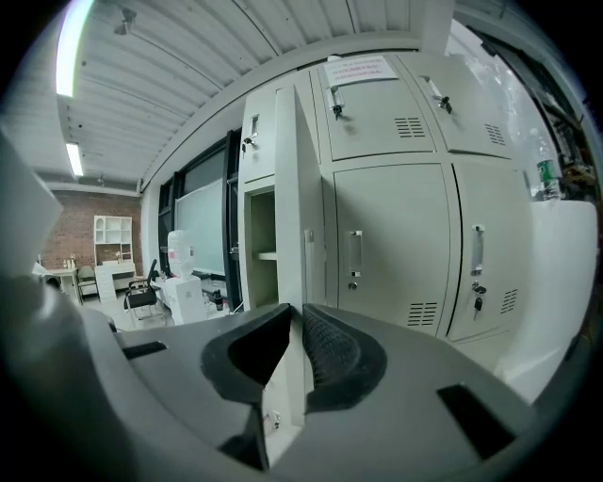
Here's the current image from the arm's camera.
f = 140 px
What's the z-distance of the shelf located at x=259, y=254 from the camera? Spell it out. Forty-nine centimetres
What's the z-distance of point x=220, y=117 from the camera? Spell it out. One hundred twenty-seven centimetres
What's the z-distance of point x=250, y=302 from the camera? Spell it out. Forty-five centimetres
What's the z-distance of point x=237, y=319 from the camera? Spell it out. Eight centimetres
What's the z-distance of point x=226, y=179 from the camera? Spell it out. One hundred forty-four centimetres
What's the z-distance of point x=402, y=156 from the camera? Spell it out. Twenty-six centimetres
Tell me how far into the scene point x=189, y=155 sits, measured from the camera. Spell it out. One hundred eighty-five centimetres
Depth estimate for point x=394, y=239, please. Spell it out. Twenty-eight centimetres
